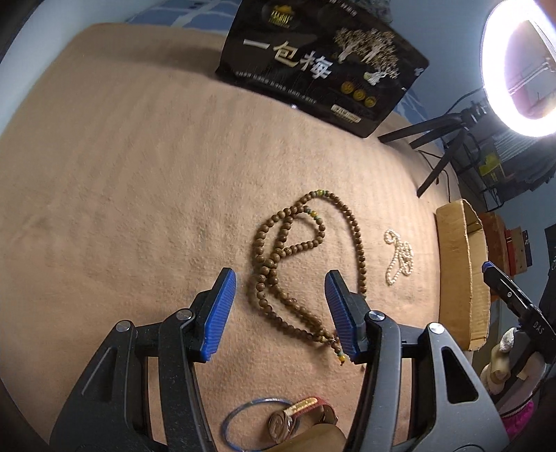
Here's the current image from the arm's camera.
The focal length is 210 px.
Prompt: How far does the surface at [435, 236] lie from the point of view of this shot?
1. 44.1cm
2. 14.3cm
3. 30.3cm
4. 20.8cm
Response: 3

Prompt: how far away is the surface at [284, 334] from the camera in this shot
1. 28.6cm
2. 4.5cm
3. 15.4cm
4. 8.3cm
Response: 3

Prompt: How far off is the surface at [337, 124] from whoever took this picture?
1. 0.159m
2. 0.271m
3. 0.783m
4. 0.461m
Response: 2

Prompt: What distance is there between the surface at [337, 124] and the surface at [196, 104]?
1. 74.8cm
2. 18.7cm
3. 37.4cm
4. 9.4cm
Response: 2

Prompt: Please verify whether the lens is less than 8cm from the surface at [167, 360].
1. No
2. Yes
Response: 2

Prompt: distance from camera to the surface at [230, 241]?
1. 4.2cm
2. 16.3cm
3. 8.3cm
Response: 2

